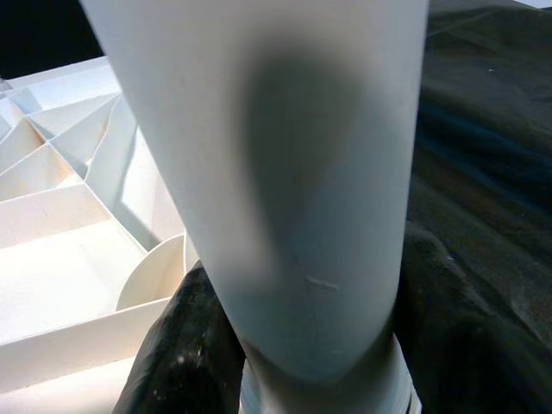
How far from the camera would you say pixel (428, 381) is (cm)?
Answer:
About 6.2 centimetres.
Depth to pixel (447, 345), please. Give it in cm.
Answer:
About 5.8 centimetres.
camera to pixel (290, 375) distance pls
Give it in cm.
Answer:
About 6.5 centimetres.
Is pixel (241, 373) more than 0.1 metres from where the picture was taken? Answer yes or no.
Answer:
No.
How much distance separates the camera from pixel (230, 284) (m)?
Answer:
About 0.057 metres.
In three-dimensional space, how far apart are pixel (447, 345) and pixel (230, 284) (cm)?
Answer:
About 3.7 centimetres.
